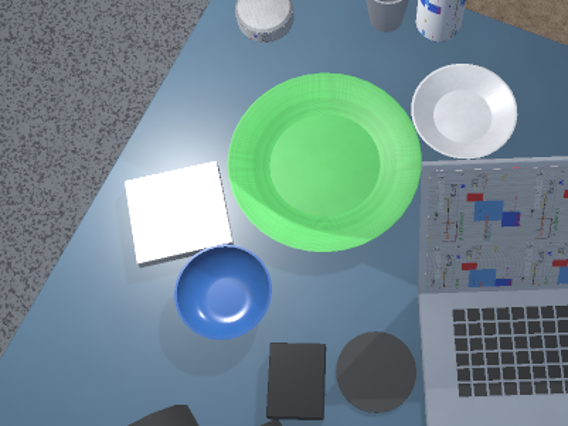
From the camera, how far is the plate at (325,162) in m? 1.206
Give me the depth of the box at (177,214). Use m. 1.181
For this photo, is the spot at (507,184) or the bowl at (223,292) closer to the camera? spot at (507,184)
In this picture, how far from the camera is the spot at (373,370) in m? 1.107
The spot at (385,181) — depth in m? 1.185
